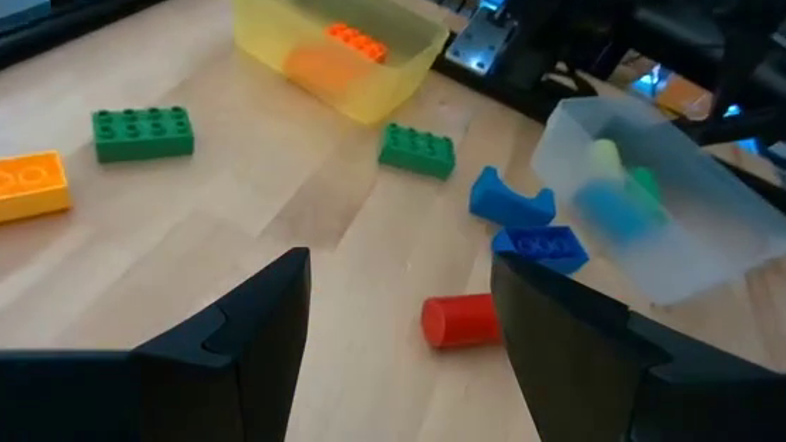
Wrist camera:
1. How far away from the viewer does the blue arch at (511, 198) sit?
Around 0.353 m.
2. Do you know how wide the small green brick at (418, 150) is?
Around 0.036 m.
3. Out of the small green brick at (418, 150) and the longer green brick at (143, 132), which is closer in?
The longer green brick.
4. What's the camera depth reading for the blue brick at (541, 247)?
Around 0.335 m.
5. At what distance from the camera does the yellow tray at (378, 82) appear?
Around 0.378 m.
